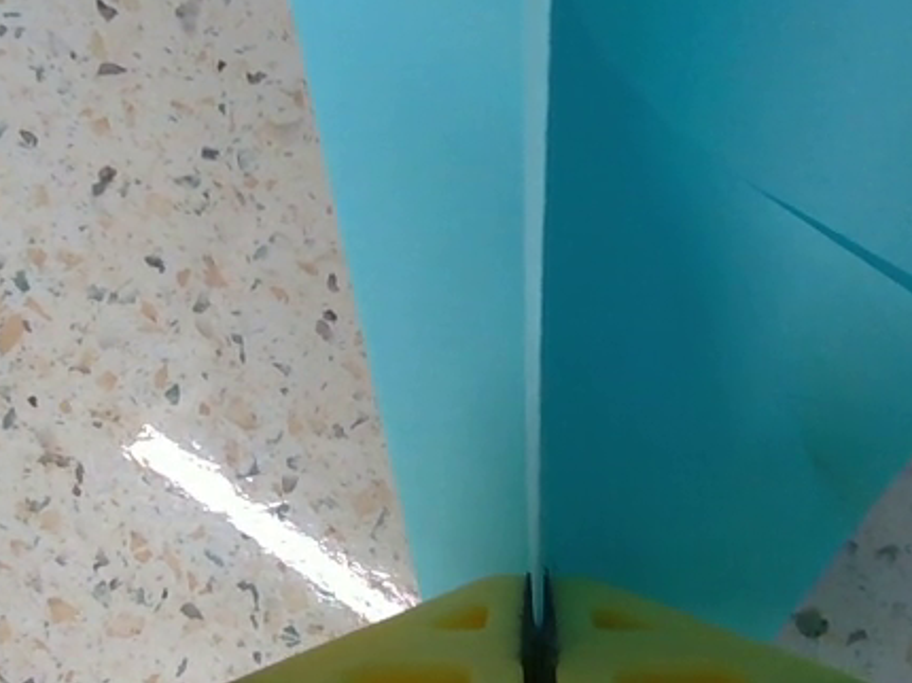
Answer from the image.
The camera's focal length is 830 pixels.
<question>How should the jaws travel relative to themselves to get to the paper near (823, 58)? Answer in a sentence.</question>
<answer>Using the gripper's own axes, the move from the fingertips to the paper near (823, 58) is 32 mm right, 56 mm up and 28 mm forward.</answer>
